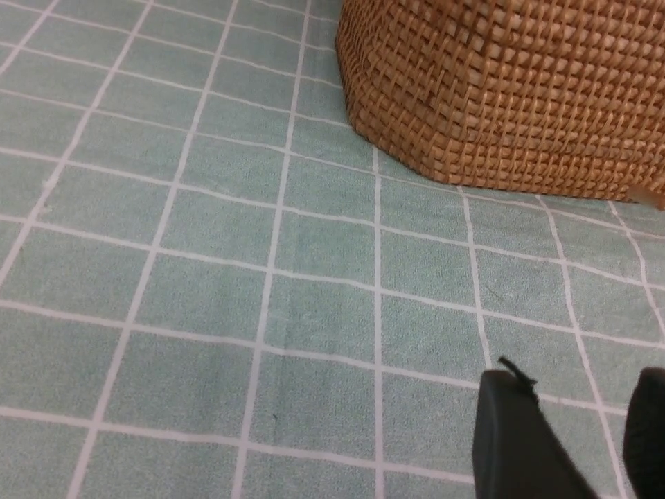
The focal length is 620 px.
Let me know the depth of the basket located at (546, 98). Report lengths in meters. 0.300
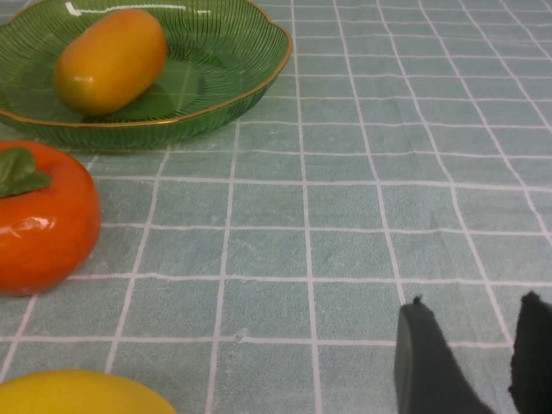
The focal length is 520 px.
Let me know the depth of the spot at (463, 150). Report lengths in meters. 0.384
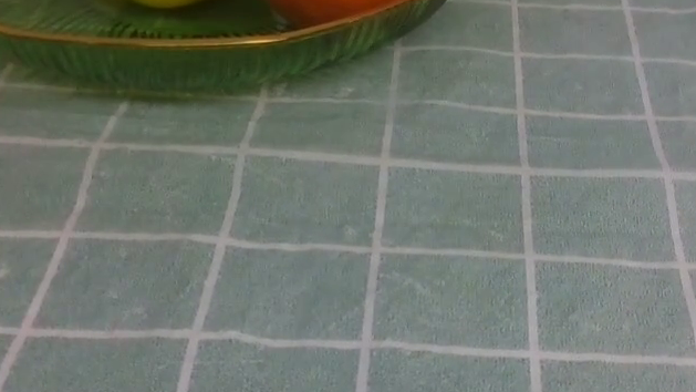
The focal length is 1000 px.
Let me know the depth of the spot at (664, 2). Report lengths in meters. 0.434
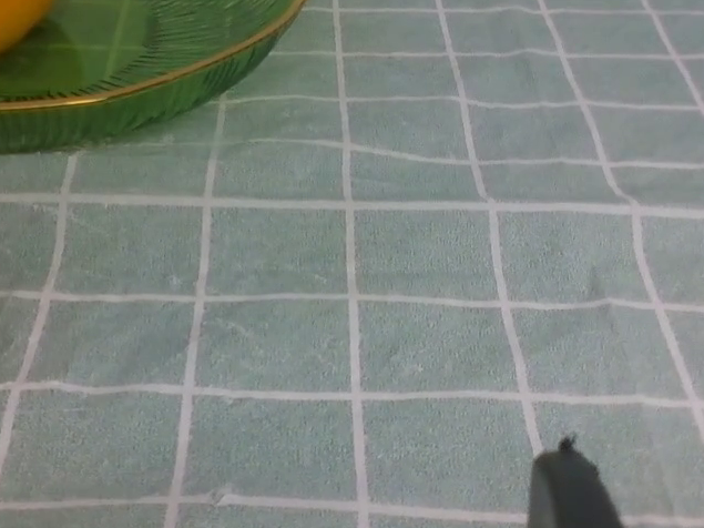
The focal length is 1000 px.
Let me know the depth of the cloth located at (552, 198). Report lengths in meters. 0.365
